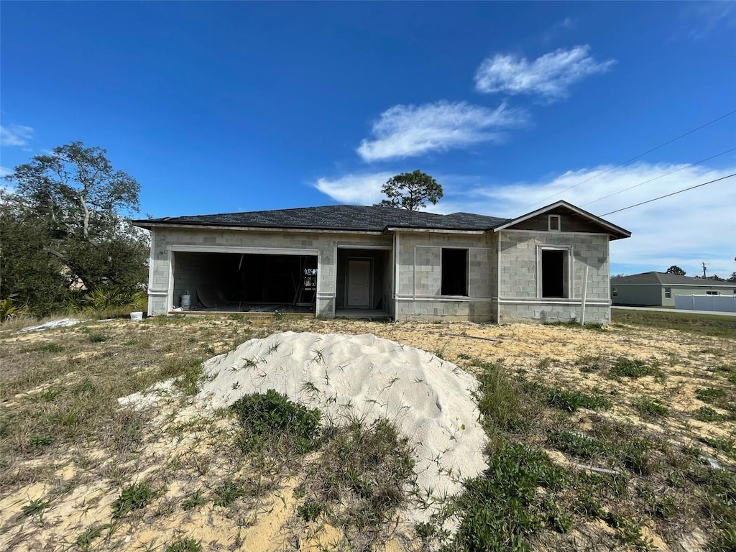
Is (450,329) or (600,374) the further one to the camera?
(450,329)

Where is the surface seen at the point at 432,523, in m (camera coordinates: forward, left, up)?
(2.00, -0.39, -1.50)

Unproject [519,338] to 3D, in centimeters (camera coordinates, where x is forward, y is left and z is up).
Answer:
(806, -371, -154)

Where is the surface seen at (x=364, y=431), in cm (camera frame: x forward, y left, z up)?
(291, 3, -138)

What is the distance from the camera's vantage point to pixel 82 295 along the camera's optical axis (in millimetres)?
13898

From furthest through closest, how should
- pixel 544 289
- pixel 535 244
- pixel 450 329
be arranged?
pixel 544 289 > pixel 535 244 > pixel 450 329

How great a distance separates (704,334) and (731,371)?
6.39 metres

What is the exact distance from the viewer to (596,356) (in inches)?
248

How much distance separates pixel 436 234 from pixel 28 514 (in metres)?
10.5

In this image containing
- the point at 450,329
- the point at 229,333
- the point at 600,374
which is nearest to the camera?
the point at 600,374

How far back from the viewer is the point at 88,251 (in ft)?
47.1

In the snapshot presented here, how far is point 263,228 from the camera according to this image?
10.8 m

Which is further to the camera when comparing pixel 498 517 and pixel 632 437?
pixel 632 437

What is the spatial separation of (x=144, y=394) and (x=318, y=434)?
88.4 inches

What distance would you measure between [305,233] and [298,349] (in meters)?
7.52

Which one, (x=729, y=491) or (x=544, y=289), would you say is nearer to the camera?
(x=729, y=491)

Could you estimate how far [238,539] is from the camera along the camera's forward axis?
6.11 ft

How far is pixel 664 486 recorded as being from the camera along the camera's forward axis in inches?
92.5

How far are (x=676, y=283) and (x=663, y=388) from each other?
40.6 m

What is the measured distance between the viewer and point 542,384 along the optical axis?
442 cm

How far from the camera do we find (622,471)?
248 cm

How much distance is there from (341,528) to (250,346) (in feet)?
10.2

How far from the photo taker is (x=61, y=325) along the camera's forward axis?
28.9 ft
